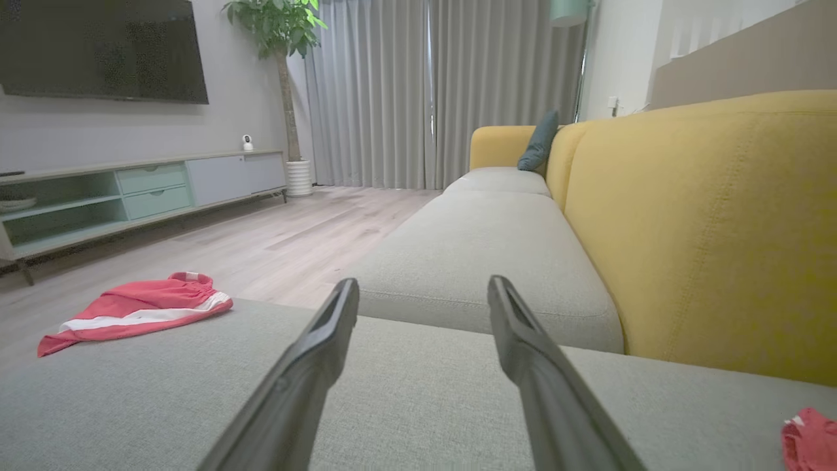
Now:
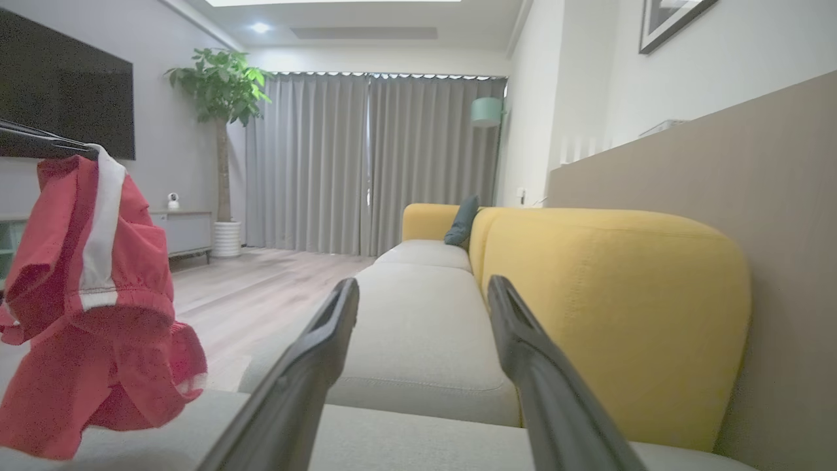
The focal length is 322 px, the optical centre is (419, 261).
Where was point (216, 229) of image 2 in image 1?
[288, 168]
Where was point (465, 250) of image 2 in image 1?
[542, 175]
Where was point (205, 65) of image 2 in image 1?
out of view
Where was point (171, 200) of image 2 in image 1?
[246, 142]
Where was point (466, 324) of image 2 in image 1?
[556, 248]
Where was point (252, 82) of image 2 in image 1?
[306, 7]
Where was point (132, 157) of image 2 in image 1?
[206, 101]
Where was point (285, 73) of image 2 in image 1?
out of view
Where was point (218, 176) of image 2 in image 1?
[284, 114]
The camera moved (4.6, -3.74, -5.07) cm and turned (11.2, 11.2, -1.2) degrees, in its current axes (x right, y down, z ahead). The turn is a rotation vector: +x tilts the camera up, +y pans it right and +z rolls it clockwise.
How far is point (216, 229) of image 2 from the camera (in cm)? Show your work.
Match in image 1: (288, 168)
Lens distortion: small
With the camera's turn undone = (288, 168) rotated by (-11.2, -11.2, 1.2) degrees = (216, 224)
Parallax in y = 224 - 229 = -5 px, too small to triangulate
Depth by eye ≈ 313.8 cm
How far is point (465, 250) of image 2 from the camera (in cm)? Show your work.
Match in image 1: (542, 175)
Lens distortion: small
With the camera's turn undone = (542, 175) rotated by (-11.2, -11.2, 1.2) degrees = (472, 244)
Parallax in x = 472 - 465 = 7 px, too small to triangulate
Depth by eye ≈ 249.3 cm
